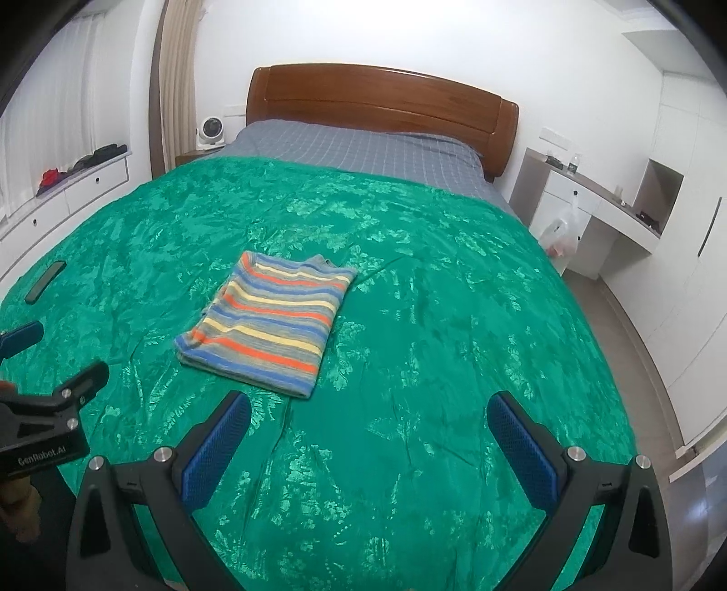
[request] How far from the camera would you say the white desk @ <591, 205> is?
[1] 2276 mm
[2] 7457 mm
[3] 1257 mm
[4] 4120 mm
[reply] 3
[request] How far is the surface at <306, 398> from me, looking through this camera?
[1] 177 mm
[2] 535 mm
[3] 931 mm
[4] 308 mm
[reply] 4
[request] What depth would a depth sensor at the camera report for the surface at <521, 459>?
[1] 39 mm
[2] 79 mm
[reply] 2
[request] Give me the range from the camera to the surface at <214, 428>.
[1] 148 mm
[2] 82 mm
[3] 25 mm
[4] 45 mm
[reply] 2
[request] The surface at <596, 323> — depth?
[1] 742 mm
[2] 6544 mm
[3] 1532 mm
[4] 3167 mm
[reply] 3
